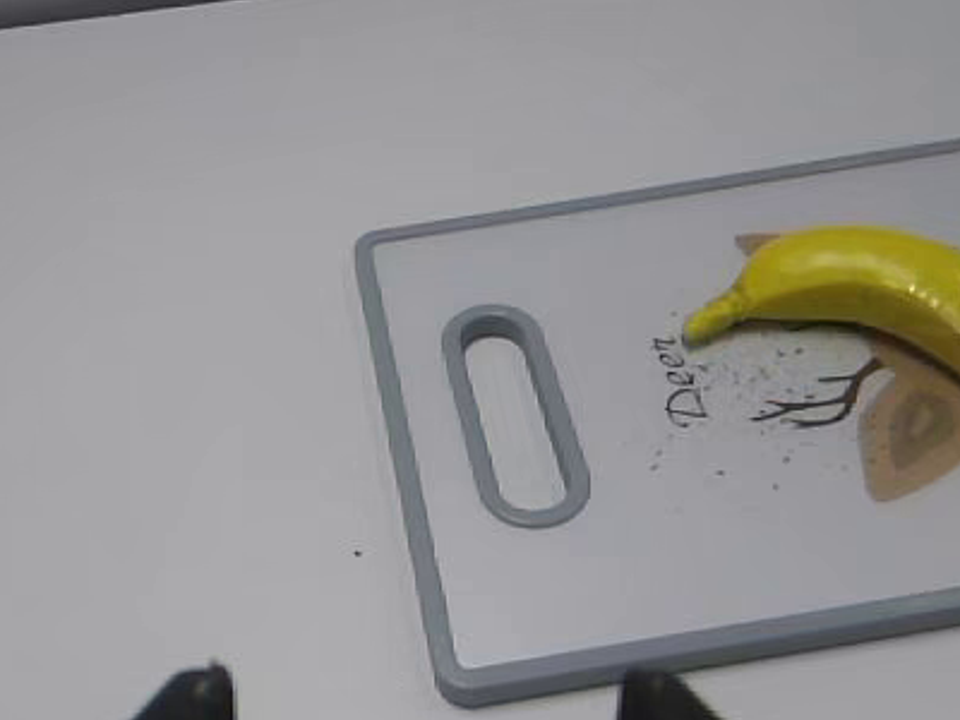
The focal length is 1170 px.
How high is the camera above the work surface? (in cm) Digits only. 34.0
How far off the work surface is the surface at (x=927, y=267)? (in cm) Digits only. 3.5
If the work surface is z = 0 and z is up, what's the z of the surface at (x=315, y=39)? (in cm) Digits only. 0.0
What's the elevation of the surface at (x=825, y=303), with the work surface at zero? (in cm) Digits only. 2.0
